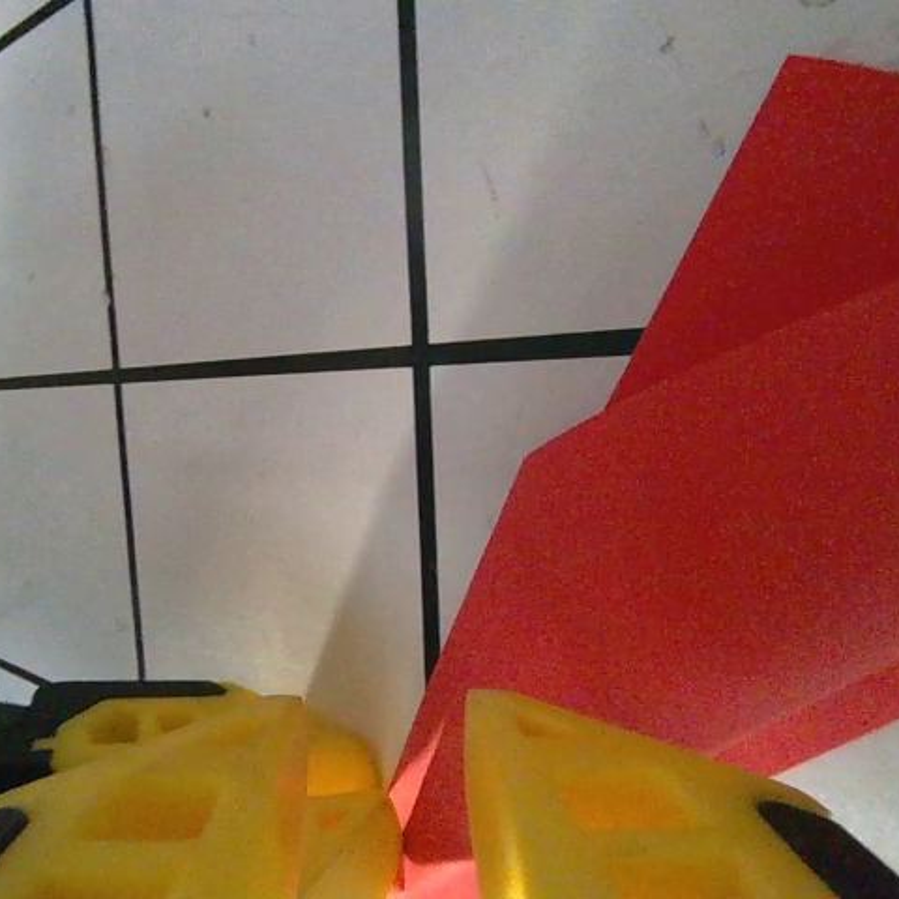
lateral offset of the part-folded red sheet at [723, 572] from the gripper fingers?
0.045 m right, more or less.
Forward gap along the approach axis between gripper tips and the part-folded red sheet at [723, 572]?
Looks like 0.013 m.
